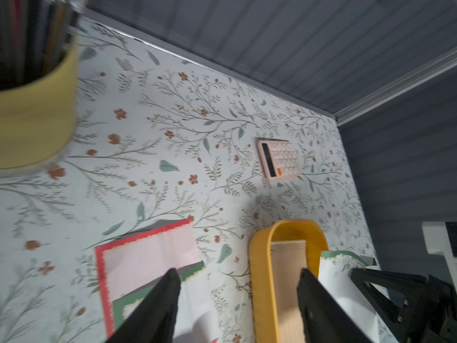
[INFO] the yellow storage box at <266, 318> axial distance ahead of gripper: 9.9 cm.
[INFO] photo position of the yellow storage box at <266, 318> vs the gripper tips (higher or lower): Lower.
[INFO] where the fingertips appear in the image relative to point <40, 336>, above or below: Above.
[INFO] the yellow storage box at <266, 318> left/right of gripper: Right.
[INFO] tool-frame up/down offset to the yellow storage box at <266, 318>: 22.4 cm down.
